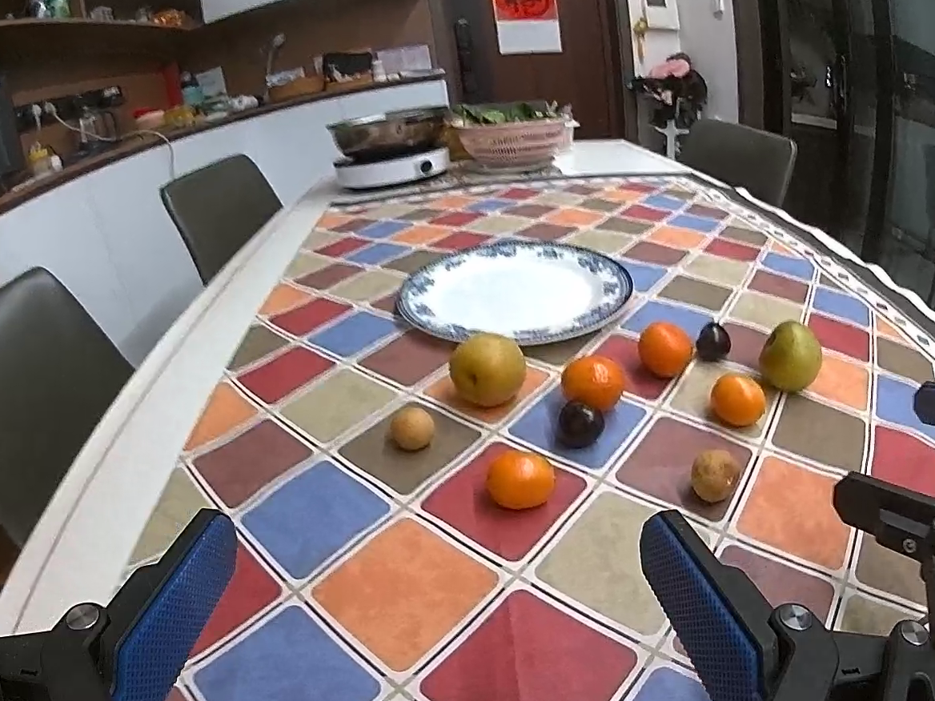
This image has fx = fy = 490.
Suppose the green pear @ (789, 355) gets towed away from the dark plum. Which side of the green pear @ (789, 355) is at the back, left or right?
A: left B: right

A

In this photo, which way should my eyes move to go from the green pear @ (789, 355) to the dark plum, left or right?
A: left B: right

A

